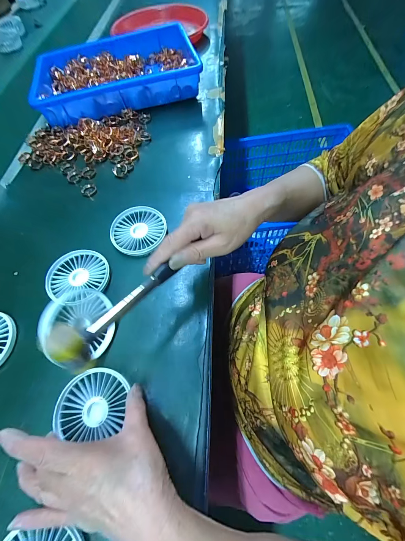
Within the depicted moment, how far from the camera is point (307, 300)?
217 mm

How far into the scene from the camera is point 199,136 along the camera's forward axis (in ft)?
1.61

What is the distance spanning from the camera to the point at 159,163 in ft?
1.49

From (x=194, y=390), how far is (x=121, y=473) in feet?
0.36

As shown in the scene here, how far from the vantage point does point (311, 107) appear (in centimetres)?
187.0

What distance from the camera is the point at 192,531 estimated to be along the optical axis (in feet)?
0.58

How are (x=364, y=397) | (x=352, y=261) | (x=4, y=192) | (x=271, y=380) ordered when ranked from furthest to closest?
(x=4, y=192)
(x=271, y=380)
(x=352, y=261)
(x=364, y=397)

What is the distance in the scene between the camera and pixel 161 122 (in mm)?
515

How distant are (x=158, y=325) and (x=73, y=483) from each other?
6.67 inches

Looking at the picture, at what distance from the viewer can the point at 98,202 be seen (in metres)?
0.42

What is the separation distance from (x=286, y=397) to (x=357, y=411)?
0.199 feet

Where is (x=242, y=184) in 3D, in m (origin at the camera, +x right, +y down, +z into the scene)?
(0.199, -0.424, 1.171)

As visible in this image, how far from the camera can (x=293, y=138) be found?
1012 mm

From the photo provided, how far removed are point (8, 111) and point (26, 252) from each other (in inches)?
27.84

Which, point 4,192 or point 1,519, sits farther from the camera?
point 4,192

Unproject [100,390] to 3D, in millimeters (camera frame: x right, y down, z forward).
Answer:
(-119, 140, 272)

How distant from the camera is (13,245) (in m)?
0.39

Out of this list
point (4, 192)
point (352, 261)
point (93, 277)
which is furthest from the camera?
point (4, 192)

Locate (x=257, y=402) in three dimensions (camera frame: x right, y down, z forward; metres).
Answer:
(0.068, 0.163, 0.292)

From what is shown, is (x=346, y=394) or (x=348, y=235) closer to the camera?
(x=346, y=394)

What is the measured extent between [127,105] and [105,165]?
0.16 m

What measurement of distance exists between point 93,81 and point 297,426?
0.74m

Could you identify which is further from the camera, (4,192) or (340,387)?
(4,192)
